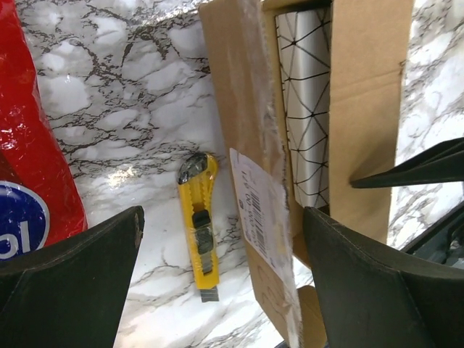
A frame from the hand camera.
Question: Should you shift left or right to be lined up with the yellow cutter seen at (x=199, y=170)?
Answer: left

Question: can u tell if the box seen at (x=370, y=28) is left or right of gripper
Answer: right

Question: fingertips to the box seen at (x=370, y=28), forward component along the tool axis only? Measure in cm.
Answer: 10.1 cm

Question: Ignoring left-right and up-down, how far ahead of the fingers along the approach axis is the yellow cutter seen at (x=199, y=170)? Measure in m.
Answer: 0.061 m

